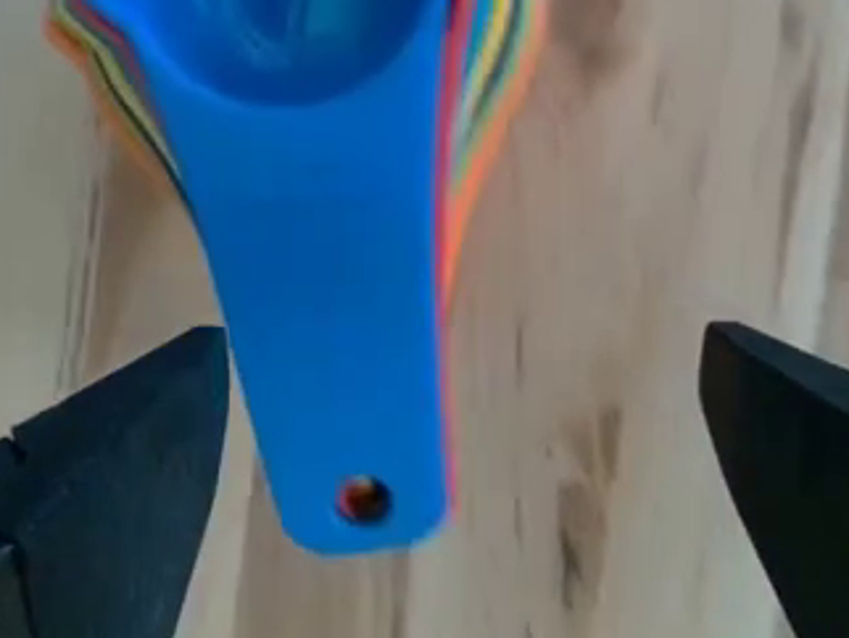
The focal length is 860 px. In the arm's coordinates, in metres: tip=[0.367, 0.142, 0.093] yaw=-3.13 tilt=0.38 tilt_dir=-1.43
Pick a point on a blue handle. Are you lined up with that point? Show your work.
Blue handle: pixel (322, 407)
Where the gripper would land: (459, 296)
Gap right in the picture ≈ -0.024 m
Gap up in the picture ≈ -0.014 m
Picture right, in the arm's axes = (cos(yaw), sin(yaw)) = (cos(-3.13), sin(-3.13)) = (-1.000, -0.012)
Picture up, in the arm's axes = (-sin(yaw), cos(yaw)) = (0.012, -1.000)
Move = gap right * picture right + gap up * picture up = -0.024 * (-1.000, -0.012) + (-0.014) * (0.012, -1.000) = (0.024, 0.014) m
Goal = tip + move = (0.367, 0.142) + (0.024, 0.014) = (0.391, 0.156) m
Distance to move = sqrt(0.024^2 + 0.014^2) = 0.028 m
Lined up (within 0.02 m)? 0.028 >= 0.02, so no
